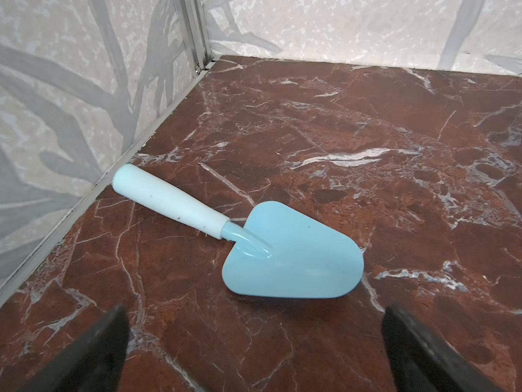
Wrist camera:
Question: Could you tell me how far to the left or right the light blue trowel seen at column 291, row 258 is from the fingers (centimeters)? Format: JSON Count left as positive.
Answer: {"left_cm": -2.7}

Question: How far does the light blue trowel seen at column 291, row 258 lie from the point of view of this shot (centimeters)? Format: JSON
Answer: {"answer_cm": 18.0}

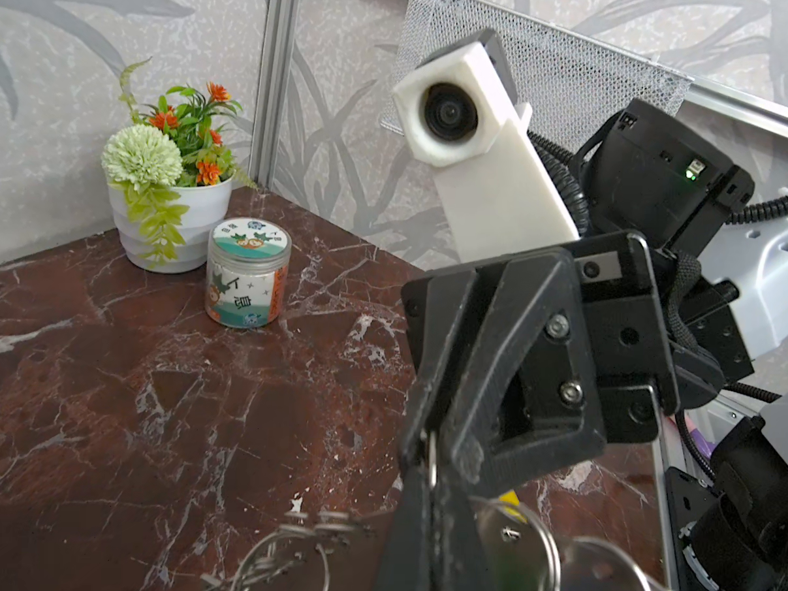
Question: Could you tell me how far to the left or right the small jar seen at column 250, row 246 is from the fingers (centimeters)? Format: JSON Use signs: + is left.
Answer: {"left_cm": 18.9}

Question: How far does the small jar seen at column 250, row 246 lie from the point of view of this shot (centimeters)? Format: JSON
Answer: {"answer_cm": 46.8}

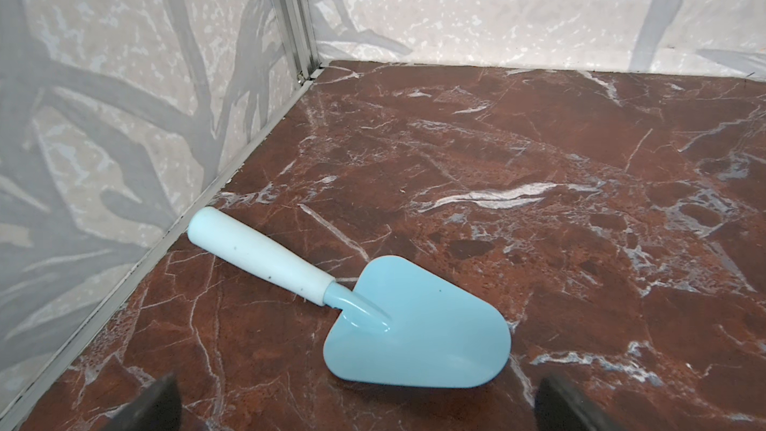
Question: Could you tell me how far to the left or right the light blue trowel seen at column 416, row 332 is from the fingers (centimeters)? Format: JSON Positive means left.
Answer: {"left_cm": -3.2}

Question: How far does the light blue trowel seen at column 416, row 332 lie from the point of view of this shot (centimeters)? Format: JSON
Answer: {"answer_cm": 18.9}

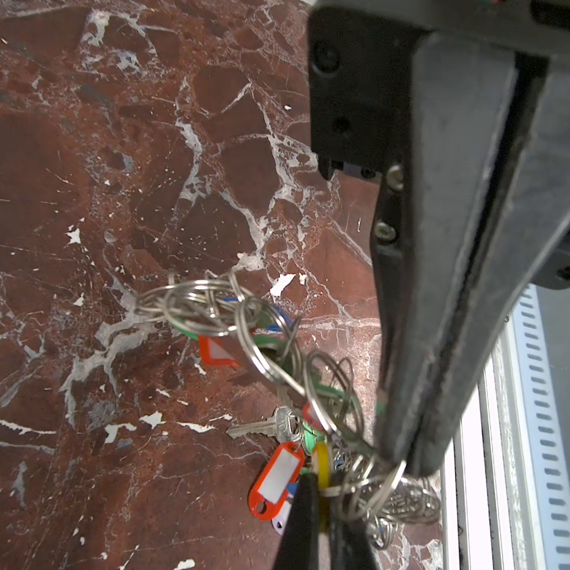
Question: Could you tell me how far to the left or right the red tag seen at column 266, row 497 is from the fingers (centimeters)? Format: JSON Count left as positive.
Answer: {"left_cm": 3.8}

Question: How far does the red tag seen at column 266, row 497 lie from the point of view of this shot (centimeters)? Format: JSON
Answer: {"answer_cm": 22.4}

